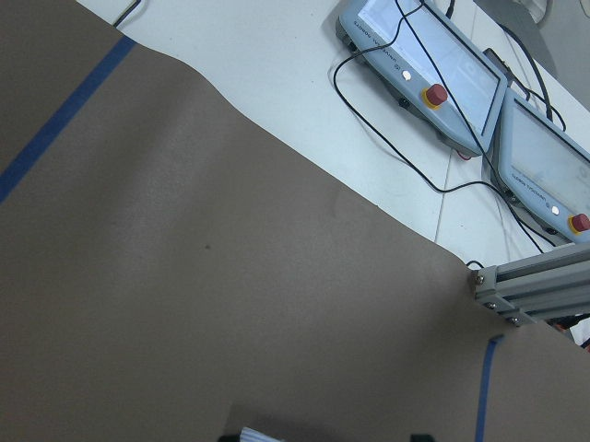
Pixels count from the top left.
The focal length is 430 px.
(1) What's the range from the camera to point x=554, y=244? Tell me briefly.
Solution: Looks like 71.8 centimetres.
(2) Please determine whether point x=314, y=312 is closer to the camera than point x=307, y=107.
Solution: Yes.
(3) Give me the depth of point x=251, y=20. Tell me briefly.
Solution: Roughly 53.7 centimetres from the viewpoint.
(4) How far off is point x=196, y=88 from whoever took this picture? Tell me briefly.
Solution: Depth: 33.1 centimetres.
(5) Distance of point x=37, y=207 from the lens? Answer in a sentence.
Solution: It's 24.9 centimetres away.
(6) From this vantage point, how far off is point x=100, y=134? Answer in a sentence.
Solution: The depth is 28.3 centimetres.
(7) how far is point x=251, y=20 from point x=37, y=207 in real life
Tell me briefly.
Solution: Approximately 39.0 centimetres.
